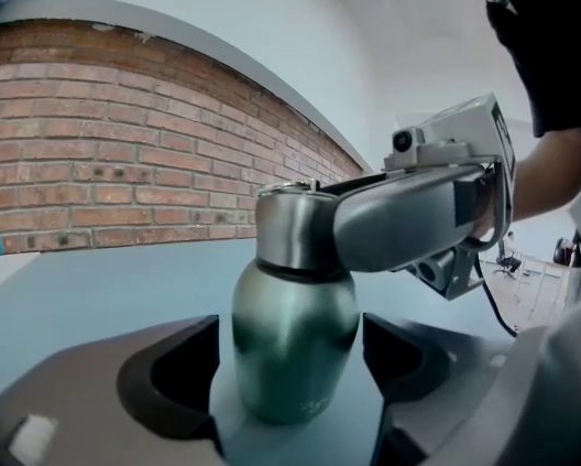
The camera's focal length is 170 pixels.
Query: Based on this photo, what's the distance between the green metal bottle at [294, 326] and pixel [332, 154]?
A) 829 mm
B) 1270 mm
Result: B)
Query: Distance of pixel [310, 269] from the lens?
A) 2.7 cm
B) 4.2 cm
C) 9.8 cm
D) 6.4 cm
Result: D)
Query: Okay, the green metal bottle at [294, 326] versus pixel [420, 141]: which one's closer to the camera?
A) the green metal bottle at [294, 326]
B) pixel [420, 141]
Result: A)
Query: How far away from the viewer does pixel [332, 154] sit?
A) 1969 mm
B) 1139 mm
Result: B)
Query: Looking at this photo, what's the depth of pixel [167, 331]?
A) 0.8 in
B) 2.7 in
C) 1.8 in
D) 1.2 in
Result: B)
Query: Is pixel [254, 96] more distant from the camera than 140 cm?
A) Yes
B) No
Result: B)
